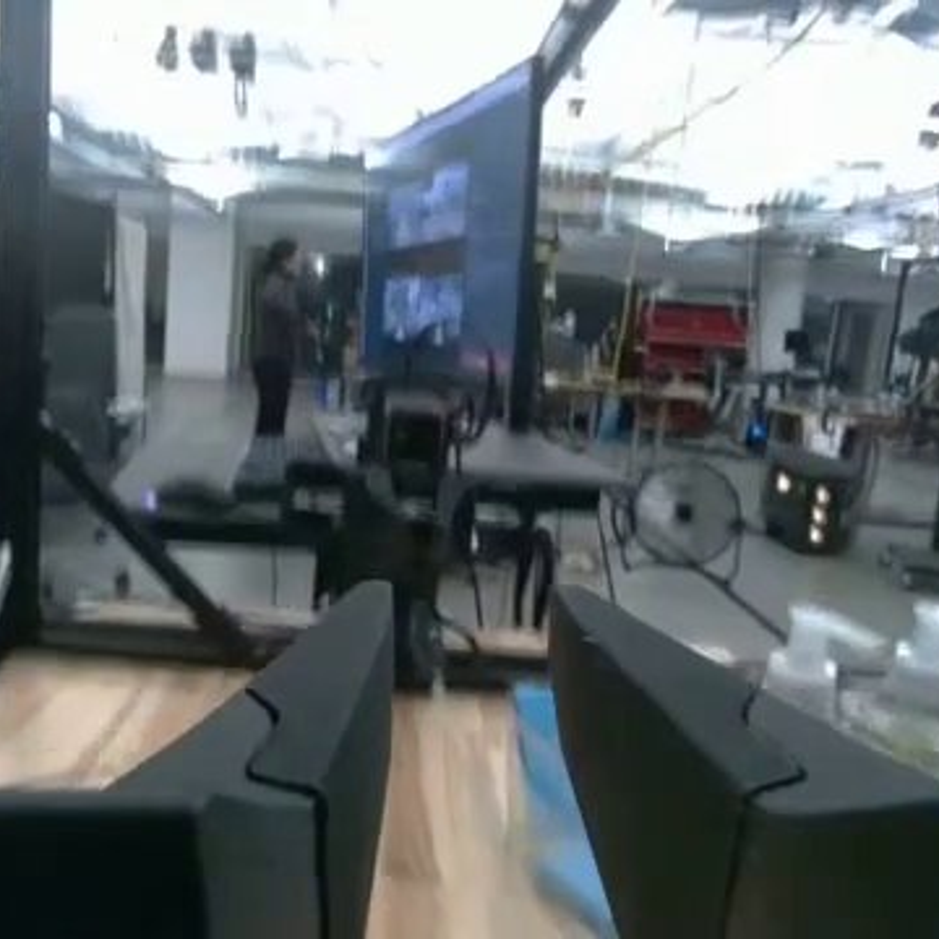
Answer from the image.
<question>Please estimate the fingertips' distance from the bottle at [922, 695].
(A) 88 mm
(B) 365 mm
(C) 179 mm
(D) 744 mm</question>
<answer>B</answer>
